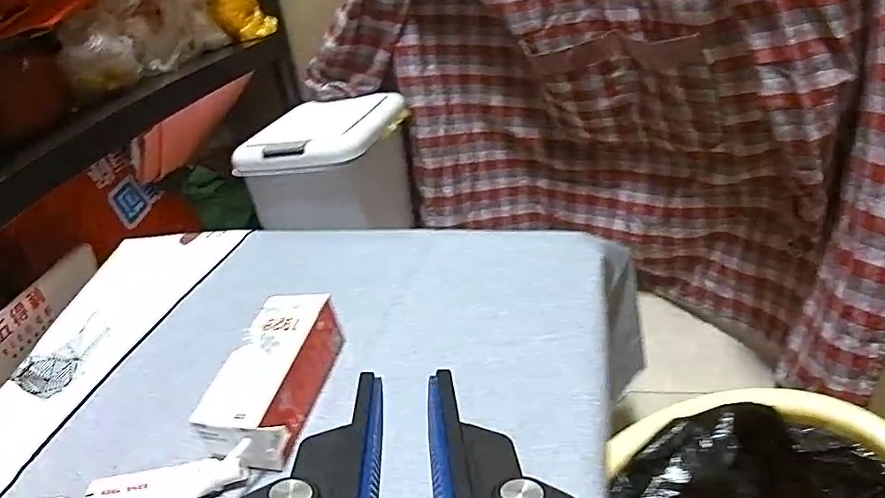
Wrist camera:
Say right or left: which way should the white box at <258, 399> move to be centred horizontally in this photo?
right

If the white bin at <327, 167> is the reference, is the white box at <258, 399> closer to the camera or farther away?
closer

In image coordinates, must the white box at <258, 399> move up or down to reach the plaid shirt at <647, 15>?
up

Answer farther or closer: relative to the camera, which way must the plaid shirt at <647, 15> move to reach the white box at <258, 399>?
closer

The white box at <258, 399> doesn't move. Which way, right or left, does the plaid shirt at <647, 15> need to travel in the image to reach it?
left

Across the image, toward the plaid shirt at <647, 15>, which way does the white bin at <327, 167> need to go? Left or right?
right

The white box at <258, 399> narrower than 0.04 m? Return a boolean.
False

Which vertical direction in the image is the plaid shirt at <647, 15> from the white bin at <327, 167>? Answer up or down.
up

